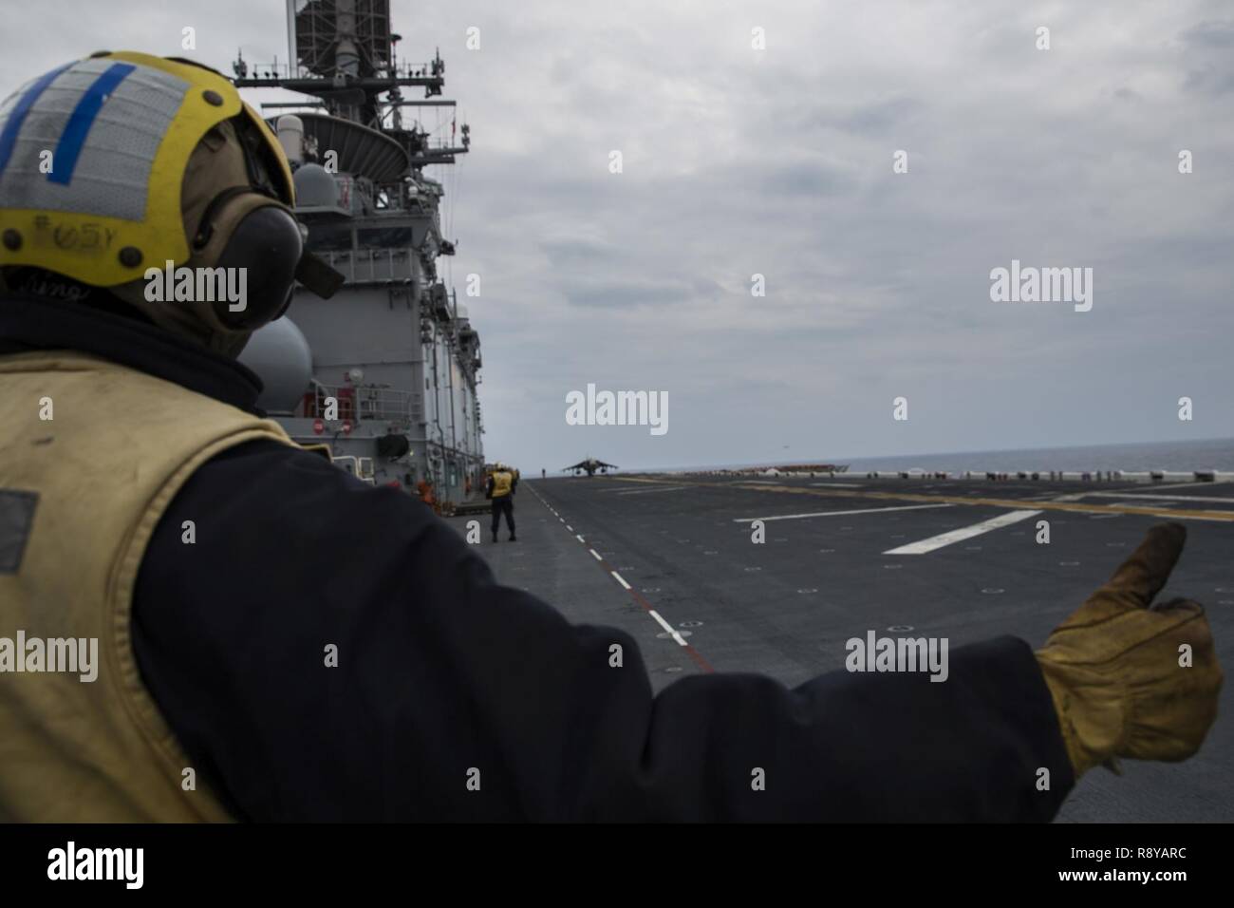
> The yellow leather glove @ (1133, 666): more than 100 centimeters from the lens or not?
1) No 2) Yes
1
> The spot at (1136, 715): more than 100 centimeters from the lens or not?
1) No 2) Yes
1
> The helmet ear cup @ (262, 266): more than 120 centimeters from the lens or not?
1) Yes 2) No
2
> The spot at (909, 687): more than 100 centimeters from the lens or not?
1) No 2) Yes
1
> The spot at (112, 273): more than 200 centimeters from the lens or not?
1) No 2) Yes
1
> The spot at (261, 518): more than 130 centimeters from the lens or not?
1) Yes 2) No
2
